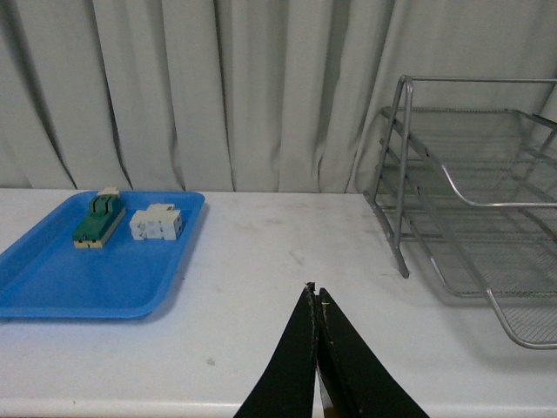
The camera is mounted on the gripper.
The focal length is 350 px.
- grip width for the white terminal block at 159,222: 84 mm
- camera range to the blue tray: 503 mm
- straight-line distance the white terminal block at 159,222 to the blue tray at 50,279: 173 mm
